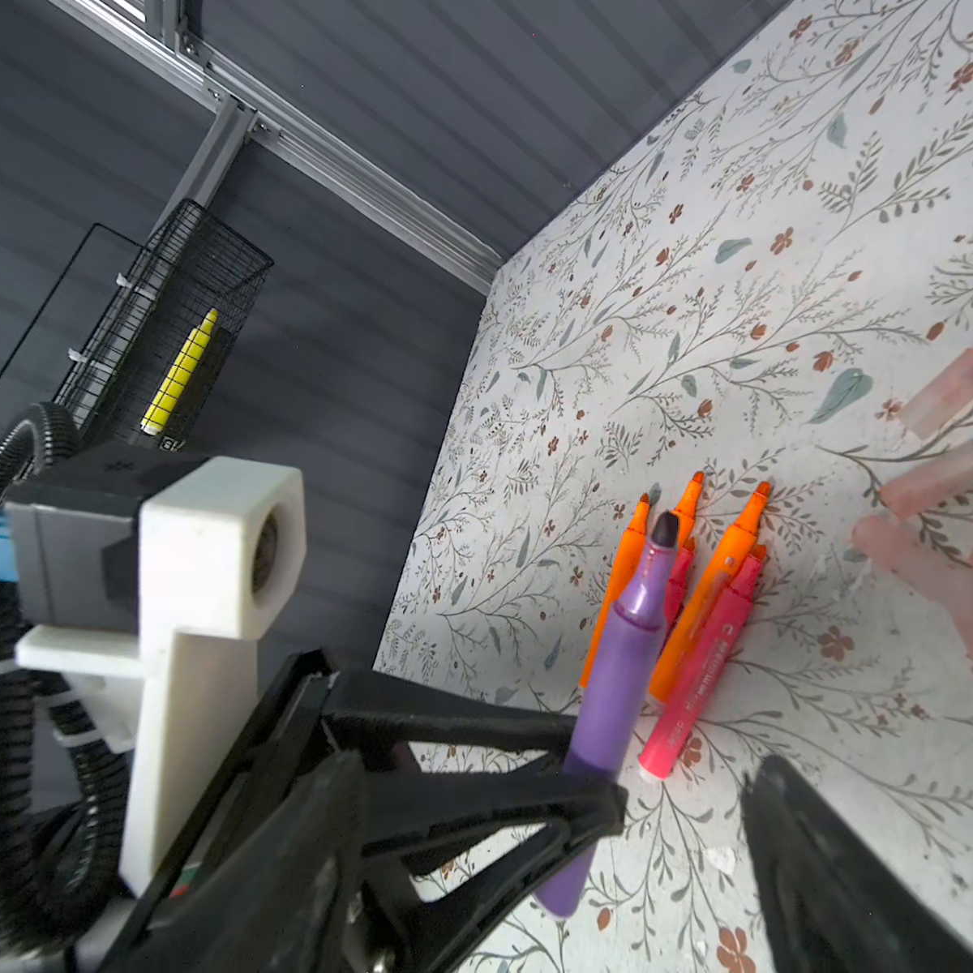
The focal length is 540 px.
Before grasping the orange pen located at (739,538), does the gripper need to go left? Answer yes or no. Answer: No.
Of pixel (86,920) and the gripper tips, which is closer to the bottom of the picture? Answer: Pixel (86,920).
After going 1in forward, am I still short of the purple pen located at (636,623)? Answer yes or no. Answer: Yes.
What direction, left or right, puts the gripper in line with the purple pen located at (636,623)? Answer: Right.
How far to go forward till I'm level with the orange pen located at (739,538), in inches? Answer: 6.7in.
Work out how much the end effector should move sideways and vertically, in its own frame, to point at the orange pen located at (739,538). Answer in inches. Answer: Right by 3.4in, then down by 2.3in.
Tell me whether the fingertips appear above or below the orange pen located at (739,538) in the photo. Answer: Below.
